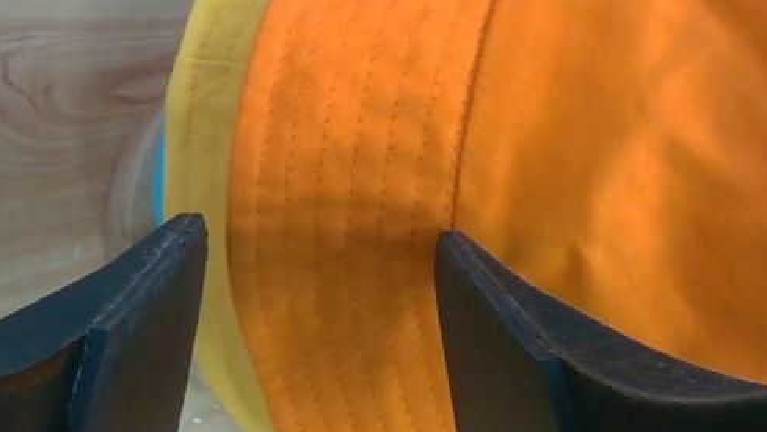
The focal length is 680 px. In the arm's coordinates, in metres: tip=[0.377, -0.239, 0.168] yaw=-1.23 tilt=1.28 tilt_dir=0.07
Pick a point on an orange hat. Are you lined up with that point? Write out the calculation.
Orange hat: pixel (603, 62)
Spot straight below the gripper: (319, 238)
Gap right in the picture ≈ 0.029 m
Gap up in the picture ≈ 0.034 m
Picture right, in the arm's axes = (cos(yaw), sin(yaw)) = (cos(-1.23), sin(-1.23)) = (0.334, -0.942)
Picture up, in the arm's axes = (-sin(yaw), cos(yaw)) = (0.942, 0.334)
Move = gap right · picture right + gap up · picture up = 0.029 · (0.334, -0.942) + 0.034 · (0.942, 0.334) = (0.042, -0.016) m
New position = tip + move = (0.377, -0.239) + (0.042, -0.016) = (0.419, -0.255) m
Distance to move = √(0.042² + (-0.016)²) = 0.045 m
Lined up (within 0.02 m)? 0.045 ≥ 0.02, so no
